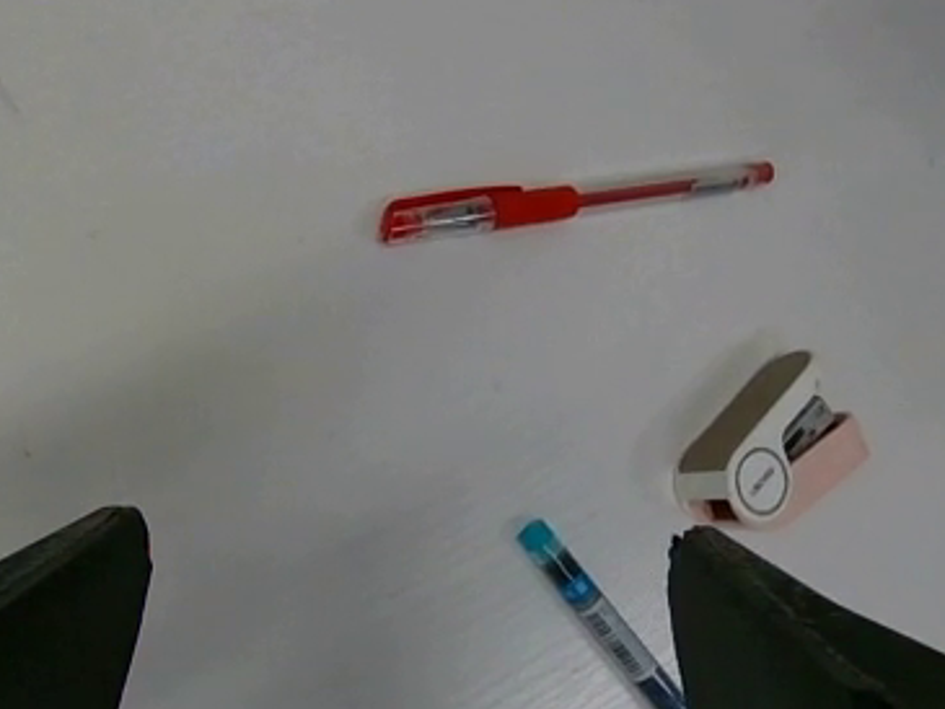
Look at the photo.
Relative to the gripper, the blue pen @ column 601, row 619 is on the right.
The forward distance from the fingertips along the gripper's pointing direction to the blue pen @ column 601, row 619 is 6.9 cm.
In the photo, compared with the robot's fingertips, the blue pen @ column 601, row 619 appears lower.
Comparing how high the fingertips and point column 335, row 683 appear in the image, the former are higher.
